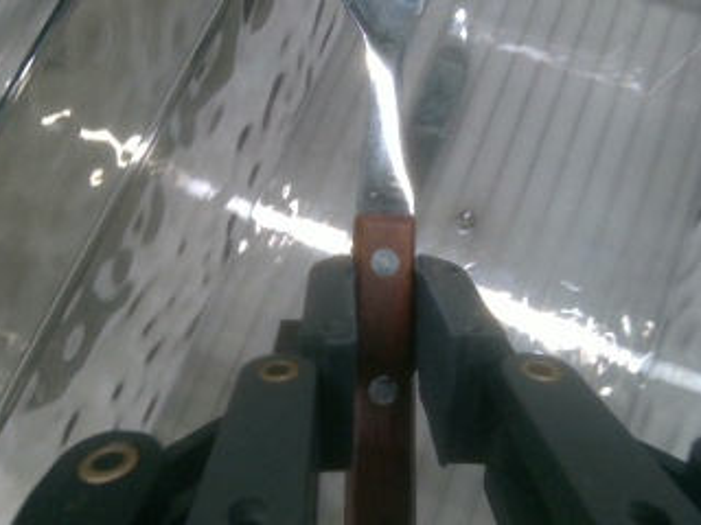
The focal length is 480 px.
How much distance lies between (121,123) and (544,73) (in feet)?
0.508

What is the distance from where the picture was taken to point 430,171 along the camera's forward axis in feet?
0.587

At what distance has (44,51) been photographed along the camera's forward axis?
0.111 m

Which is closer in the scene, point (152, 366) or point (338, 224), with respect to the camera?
point (152, 366)

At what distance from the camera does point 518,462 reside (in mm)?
62

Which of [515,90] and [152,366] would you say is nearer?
[152,366]

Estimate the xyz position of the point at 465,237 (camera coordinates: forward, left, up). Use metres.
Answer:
(0.174, -0.042, 0.009)

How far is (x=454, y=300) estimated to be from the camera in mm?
75

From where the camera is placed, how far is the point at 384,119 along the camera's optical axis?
8.8cm

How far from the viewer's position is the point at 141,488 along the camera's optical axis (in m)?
0.050

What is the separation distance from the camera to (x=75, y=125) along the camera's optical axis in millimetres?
129

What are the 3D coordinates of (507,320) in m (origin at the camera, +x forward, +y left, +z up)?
(0.167, -0.055, -0.020)

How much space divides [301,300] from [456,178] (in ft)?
0.240

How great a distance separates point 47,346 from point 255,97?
89mm

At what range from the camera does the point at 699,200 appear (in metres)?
0.172

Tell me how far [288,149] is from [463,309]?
0.127 m

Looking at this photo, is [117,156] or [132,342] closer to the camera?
[132,342]
